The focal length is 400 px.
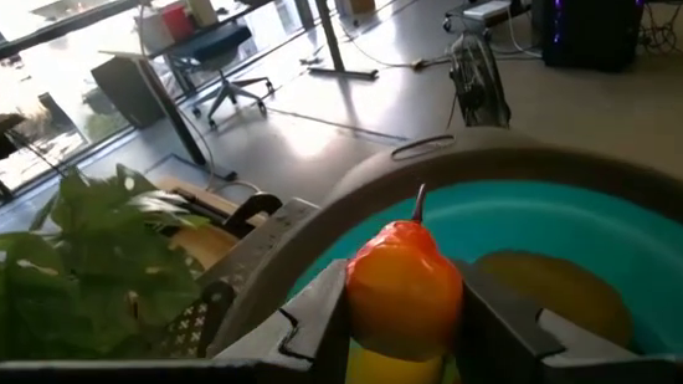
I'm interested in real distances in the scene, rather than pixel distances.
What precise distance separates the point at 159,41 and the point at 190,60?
2.740 feet

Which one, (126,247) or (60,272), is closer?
(60,272)

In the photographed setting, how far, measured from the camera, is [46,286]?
0.23m

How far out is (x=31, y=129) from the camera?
3011 millimetres

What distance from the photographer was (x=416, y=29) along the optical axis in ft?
11.54

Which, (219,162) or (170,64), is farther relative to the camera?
(170,64)

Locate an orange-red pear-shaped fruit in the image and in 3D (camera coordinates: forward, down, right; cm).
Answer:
[402, 290], at (8.4, 2.1, 1.3)

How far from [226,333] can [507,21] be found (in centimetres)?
328.9

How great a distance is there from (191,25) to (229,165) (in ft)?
2.72

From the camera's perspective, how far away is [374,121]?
2.48 m

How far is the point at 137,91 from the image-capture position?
313.9cm

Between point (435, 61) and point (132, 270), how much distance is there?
291.3 cm

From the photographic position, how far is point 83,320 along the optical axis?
23.5cm

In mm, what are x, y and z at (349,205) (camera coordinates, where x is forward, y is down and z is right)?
(196, 7, 4)

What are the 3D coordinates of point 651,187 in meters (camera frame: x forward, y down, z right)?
(0.148, -0.002, 0.121)

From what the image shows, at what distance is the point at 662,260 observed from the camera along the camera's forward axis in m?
0.14

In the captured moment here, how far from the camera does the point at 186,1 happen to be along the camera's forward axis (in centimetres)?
204.1

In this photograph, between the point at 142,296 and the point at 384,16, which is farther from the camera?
the point at 384,16
